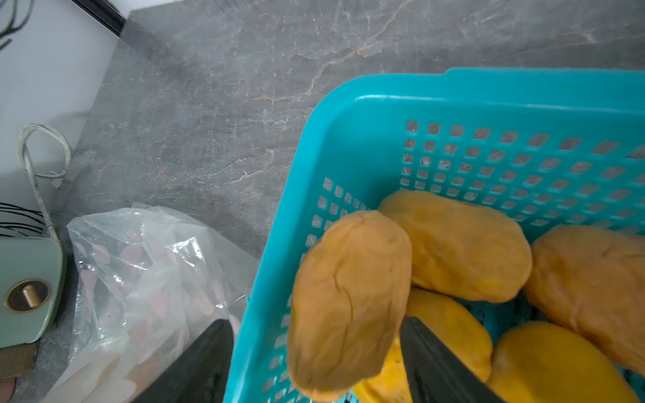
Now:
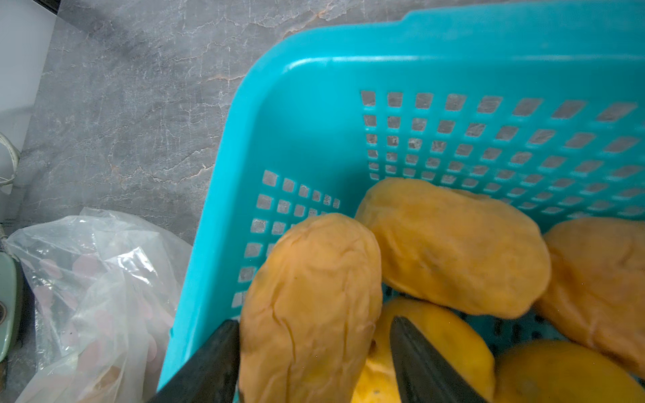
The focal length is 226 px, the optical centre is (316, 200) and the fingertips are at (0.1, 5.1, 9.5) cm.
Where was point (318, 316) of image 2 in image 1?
[371, 289]
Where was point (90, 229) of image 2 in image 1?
[141, 221]
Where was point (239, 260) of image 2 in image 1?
[301, 247]
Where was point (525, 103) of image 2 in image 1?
[536, 137]
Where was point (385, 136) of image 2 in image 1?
[420, 156]
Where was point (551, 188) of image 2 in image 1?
[559, 207]
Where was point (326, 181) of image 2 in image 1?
[362, 190]
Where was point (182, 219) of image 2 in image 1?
[222, 218]
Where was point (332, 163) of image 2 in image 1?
[372, 175]
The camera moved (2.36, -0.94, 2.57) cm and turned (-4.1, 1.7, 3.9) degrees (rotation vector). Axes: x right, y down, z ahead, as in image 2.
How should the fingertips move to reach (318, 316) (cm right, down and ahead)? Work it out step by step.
Same point in image 1: (371, 289)
Lens distortion: small
Corrected for the turn = (371, 289) rotated by (4.1, -1.7, -3.9) degrees = (368, 267)
Disparity in x = 368 - 318 = 50 px
Pixels from centre = 368 - 316 = 52 px
Depth = (focal length * move right - pixels from centre * move ahead) / disparity = (226 * 2.36 - 52 * 2.57) / 50 = (533.36 - 133.64) / 50 = 399.72 / 50 = 8.0 cm
Right of the camera ~ 0.1 cm
Down from the camera ~ 3.8 cm
From the fingertips = (right, down, depth) - fingertips = (0.1, 3.8, 8.0) - (0.1, 5.1, 9.5) = (0.0, -1.3, -1.5) cm
Between the fingers? maybe
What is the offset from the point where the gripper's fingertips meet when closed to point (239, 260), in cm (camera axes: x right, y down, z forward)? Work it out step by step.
Same point in image 1: (301, 247)
Lens distortion: small
Corrected for the turn = (301, 247) rotated by (4.1, -1.7, -3.9) degrees = (297, 232)
Disparity in x = 297 - 239 = 58 px
Pixels from centre = 297 - 316 = -19 px
Depth = (focal length * move right - pixels from centre * move ahead) / disparity = (226 * 2.36 - (-19) * 2.57) / 58 = (533.36 - (-48.83)) / 58 = 582.19 / 58 = 10.0 cm
Right of the camera ~ -3.4 cm
Down from the camera ~ 2.5 cm
From the fingertips = (right, down, depth) - fingertips = (-3.4, 2.5, 10.0) - (0.1, 5.1, 9.5) = (-3.5, -2.6, 0.5) cm
Between the fingers? no
